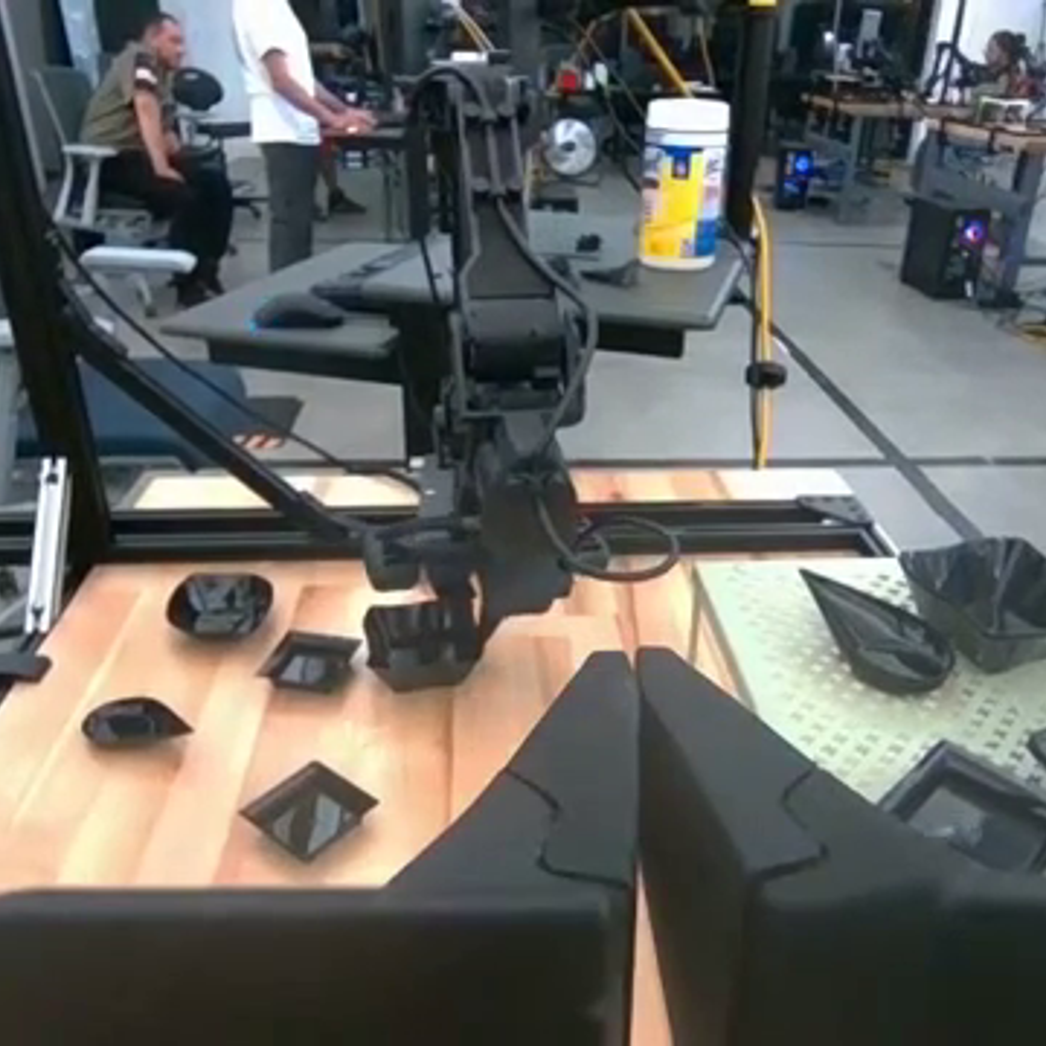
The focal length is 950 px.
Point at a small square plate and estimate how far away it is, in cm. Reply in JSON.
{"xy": [309, 812], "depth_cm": 57.6}
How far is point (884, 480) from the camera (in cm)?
284.0
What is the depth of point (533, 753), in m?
0.077
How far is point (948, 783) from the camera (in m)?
0.397
